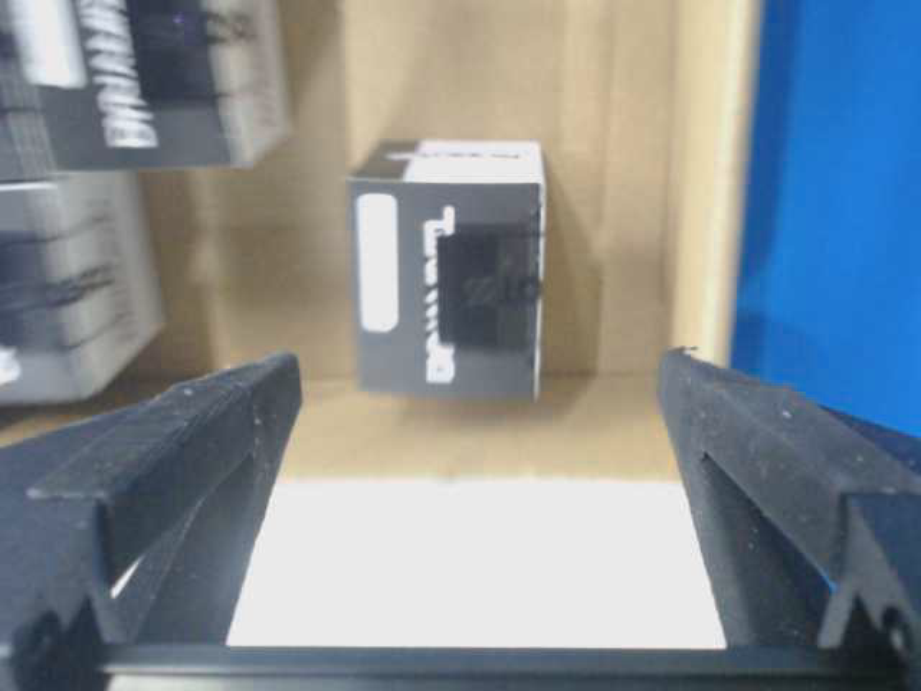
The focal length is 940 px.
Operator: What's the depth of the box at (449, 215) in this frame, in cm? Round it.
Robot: 24
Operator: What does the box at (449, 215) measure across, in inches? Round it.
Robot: 2
